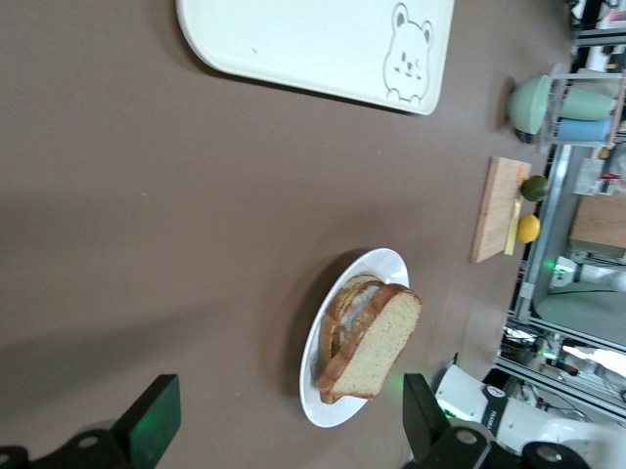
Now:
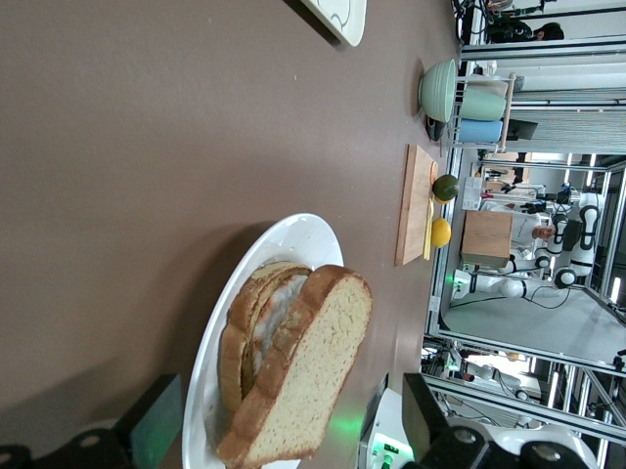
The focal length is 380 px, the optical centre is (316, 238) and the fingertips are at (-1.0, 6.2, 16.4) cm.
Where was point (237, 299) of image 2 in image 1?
[332, 300]
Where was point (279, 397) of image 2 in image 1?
[351, 360]
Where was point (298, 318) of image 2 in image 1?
[366, 316]
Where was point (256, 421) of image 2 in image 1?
[338, 371]
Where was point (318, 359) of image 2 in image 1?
[378, 341]
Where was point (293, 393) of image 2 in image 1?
[361, 359]
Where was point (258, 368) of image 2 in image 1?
[341, 342]
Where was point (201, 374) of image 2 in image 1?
[311, 342]
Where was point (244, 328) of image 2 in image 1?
[335, 318]
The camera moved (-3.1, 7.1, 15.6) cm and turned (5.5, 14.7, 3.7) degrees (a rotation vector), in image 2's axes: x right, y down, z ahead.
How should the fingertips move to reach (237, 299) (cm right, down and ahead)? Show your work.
Match in image 1: (332, 300)
Lens distortion: small
With the camera's turn undone = (332, 300) rotated by (-5.5, -14.7, -3.7) degrees = (238, 342)
Shift in y = 342 - 299 = 43 px
Pixels from centre = 342 - 238 = 104 px
Depth = (focal length * move down - pixels from centre * move ahead) / shift = (380 * 7.1 - 104 * 15.6) / 43 = (2698 - 1622.4) / 43 = 1075.6 / 43 = 25.0 cm
Right of the camera = (x - centre x) * depth / focal length = (237 - 316) * 25.0 / 380 = -5.2 cm
Down from the camera = (y - centre y) * depth / focal length = (299 - 238) * 25.0 / 380 = 4.0 cm
From the fingertips = (right, down, depth) - fingertips = (-5.2, 4.0, 25.0) - (-1.0, 6.2, 16.4) = (-4.2, -2.2, 8.6) cm
Between the fingers? no
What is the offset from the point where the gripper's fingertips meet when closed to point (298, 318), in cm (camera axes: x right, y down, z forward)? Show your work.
Match in image 1: (366, 316)
Lens distortion: small
With the camera's turn undone = (366, 316) rotated by (-5.5, -14.7, -3.7) degrees = (274, 355)
Shift in y = 355 - 318 = 37 px
Pixels from centre = 355 - 238 = 117 px
Depth = (focal length * move down - pixels from centre * move ahead) / shift = (380 * 7.1 - 117 * 15.6) / 37 = (2698 - 1825.2) / 37 = 872.8 / 37 = 23.6 cm
Right of the camera = (x - centre x) * depth / focal length = (298 - 316) * 23.6 / 380 = -1.1 cm
Down from the camera = (y - centre y) * depth / focal length = (318 - 238) * 23.6 / 380 = 5.0 cm
From the fingertips = (right, down, depth) - fingertips = (-1.1, 5.0, 23.6) - (-1.0, 6.2, 16.4) = (-0.1, -1.2, 7.2) cm
Between the fingers? no
